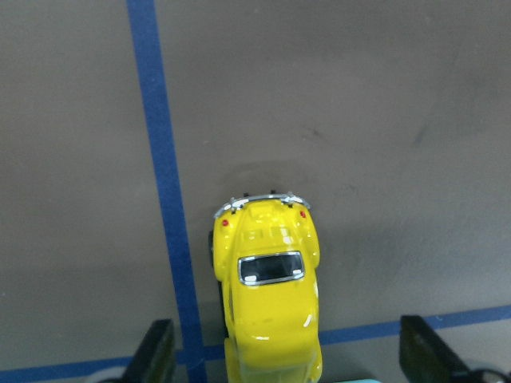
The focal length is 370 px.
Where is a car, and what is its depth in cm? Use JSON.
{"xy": [263, 238], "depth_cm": 15.0}
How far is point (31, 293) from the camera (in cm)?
17.7
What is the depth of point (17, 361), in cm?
19.0
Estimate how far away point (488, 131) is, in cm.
17.1
